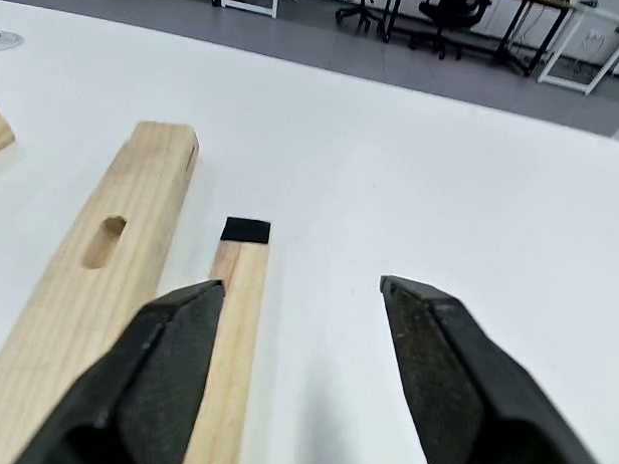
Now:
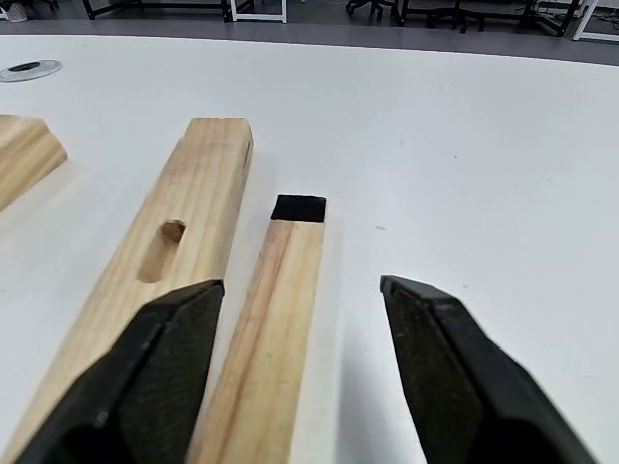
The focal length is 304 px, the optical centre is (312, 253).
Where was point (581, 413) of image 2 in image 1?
hidden
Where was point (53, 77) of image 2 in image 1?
[12, 52]
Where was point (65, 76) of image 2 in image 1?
[24, 53]
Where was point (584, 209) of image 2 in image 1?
[469, 245]
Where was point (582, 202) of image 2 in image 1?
[469, 239]
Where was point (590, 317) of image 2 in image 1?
hidden
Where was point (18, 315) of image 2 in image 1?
out of view
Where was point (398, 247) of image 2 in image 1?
[308, 261]
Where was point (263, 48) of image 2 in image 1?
[230, 55]
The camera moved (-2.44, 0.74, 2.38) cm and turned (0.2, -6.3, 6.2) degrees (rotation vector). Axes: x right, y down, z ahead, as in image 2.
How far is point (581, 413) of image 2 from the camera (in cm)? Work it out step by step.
In image 1: hidden, so can't triangulate
Depth by eye ≈ 10.2 cm
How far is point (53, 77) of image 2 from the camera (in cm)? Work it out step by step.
In image 1: (12, 52)
Lens distortion: too large to triangulate
Depth by eye ≈ 28.1 cm
